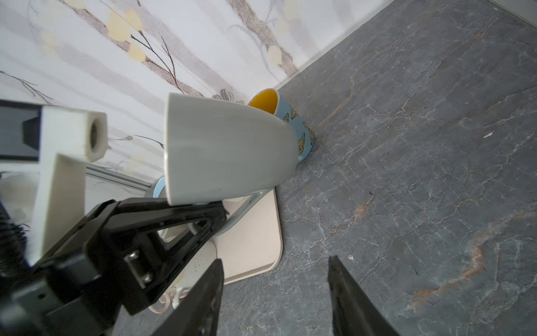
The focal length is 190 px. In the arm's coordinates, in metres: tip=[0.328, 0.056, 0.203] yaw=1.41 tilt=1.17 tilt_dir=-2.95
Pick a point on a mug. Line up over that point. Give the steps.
Mug: at (267, 100)
Where the gripper would land: (378, 282)
Offset right in the picture ≈ -0.078 m
Offset up in the picture ≈ 0.250 m
Picture right, in the arm's axes = (cos(yaw), sin(yaw)) = (cos(1.41), sin(1.41)) = (0.160, 0.987)
Picture up, in the arm's axes = (-sin(yaw), cos(yaw)) = (-0.987, 0.160)
Move = offset right × picture right + offset up × picture up = -0.078 × (0.160, 0.987) + 0.250 × (-0.987, 0.160) = (-0.259, -0.037) m
Goal = tip + move = (0.328, 0.056) + (-0.259, -0.037) = (0.069, 0.019) m
Distance to move = √((-0.259)² + (-0.037)²) = 0.262 m
Lined up before moving (within 0.02 m)? 0.262 ≥ 0.02, so no
